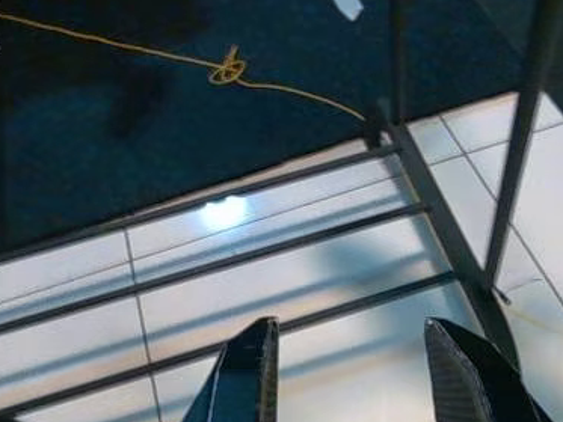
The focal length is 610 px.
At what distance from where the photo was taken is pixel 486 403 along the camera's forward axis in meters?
0.081

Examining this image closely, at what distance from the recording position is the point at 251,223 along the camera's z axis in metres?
0.947

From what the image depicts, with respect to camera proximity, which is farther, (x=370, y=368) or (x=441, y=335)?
(x=370, y=368)

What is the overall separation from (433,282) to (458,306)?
0.113m

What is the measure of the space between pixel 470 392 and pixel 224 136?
3.237 ft

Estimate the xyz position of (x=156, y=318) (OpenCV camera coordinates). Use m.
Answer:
(-0.177, 0.153, 0.867)

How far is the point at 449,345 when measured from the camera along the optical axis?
9.9 cm

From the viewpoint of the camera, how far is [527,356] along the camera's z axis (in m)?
0.767

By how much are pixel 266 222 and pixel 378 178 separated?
0.190 meters

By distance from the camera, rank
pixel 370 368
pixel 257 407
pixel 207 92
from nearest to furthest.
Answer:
1. pixel 257 407
2. pixel 370 368
3. pixel 207 92

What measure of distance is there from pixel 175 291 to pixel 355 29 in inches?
24.32

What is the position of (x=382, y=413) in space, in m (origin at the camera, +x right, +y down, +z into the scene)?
(0.126, 0.253, 0.747)

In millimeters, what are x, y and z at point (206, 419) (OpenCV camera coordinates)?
(-10, 28, 81)

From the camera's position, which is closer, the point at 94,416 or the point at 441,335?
the point at 441,335

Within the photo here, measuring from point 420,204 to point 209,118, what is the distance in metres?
0.456

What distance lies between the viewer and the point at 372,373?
0.779 m

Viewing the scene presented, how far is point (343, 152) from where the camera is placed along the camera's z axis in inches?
39.67

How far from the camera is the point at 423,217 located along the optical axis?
91.2 cm

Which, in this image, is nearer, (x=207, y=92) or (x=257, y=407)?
(x=257, y=407)

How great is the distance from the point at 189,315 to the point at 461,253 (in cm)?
38.4

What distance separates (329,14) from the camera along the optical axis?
121.9 cm

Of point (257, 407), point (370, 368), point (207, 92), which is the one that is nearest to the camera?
point (257, 407)

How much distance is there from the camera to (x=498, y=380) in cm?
8.6
